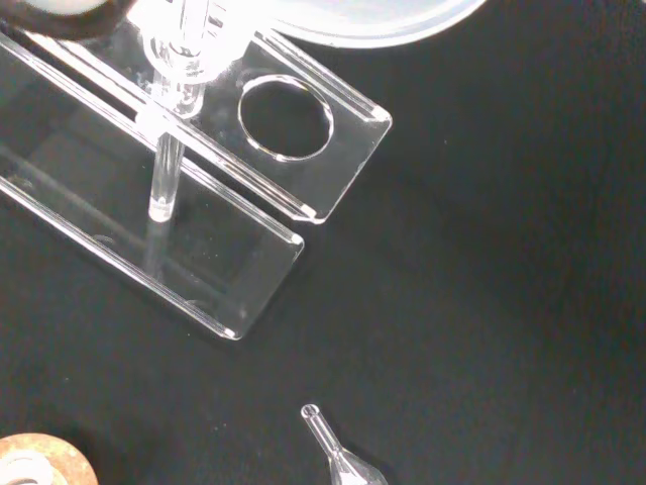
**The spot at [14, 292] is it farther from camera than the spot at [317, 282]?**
no

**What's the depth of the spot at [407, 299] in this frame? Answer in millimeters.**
487 millimeters

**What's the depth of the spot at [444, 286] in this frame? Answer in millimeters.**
502 millimeters

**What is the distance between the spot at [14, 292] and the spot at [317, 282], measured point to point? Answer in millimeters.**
206 millimeters

